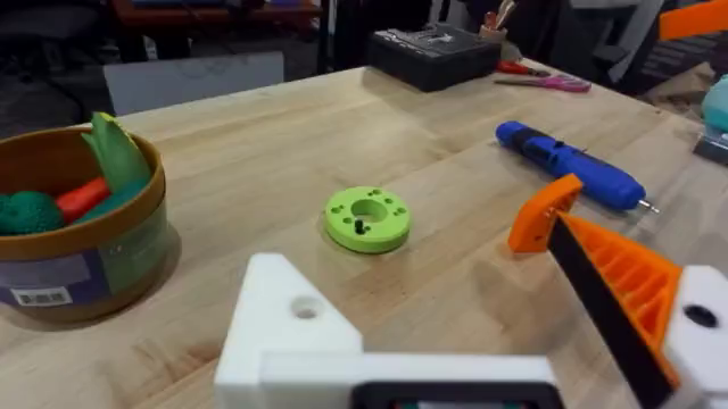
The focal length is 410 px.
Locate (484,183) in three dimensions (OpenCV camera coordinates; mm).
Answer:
(157, -32, 529)

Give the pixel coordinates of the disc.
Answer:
(366, 218)

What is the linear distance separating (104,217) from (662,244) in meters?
0.55

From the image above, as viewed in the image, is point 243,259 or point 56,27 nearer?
point 243,259

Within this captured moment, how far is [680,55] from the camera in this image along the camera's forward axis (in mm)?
1591

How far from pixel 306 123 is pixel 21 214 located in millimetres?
381

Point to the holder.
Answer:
(284, 318)

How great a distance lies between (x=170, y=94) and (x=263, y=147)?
112.6 centimetres

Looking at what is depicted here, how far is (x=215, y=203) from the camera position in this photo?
43.9 centimetres

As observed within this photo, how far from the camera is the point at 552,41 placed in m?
1.56

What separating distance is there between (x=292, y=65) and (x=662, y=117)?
2.71m

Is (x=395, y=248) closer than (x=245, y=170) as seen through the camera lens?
Yes

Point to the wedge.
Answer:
[537,216]

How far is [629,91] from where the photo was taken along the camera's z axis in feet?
5.26

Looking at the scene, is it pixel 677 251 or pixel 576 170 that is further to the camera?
pixel 576 170

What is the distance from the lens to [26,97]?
227.9cm

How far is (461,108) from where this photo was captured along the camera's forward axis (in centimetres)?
70.5

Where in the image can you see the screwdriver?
(570, 168)

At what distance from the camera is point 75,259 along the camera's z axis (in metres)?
0.27

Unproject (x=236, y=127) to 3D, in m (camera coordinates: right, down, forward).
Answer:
(-0.171, -0.111, 0.569)

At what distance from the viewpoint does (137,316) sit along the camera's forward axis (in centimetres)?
32.2
